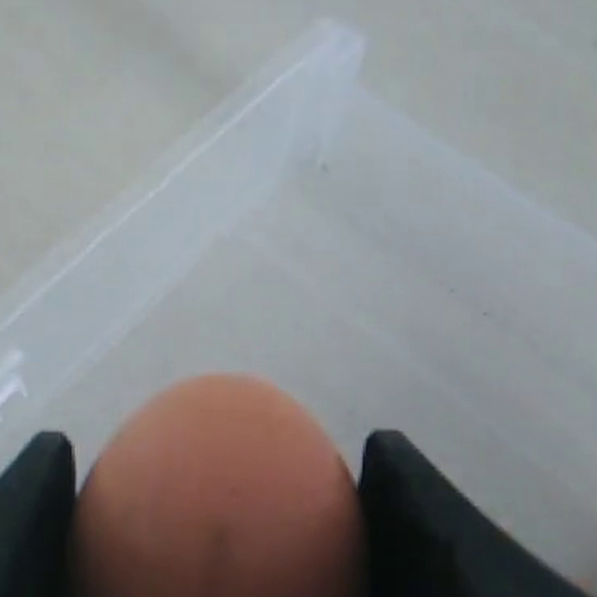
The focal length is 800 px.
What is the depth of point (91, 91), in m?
0.364
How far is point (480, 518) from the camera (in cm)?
9.3
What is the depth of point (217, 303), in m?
0.312
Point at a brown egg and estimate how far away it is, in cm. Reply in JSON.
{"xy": [220, 553], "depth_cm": 9.0}
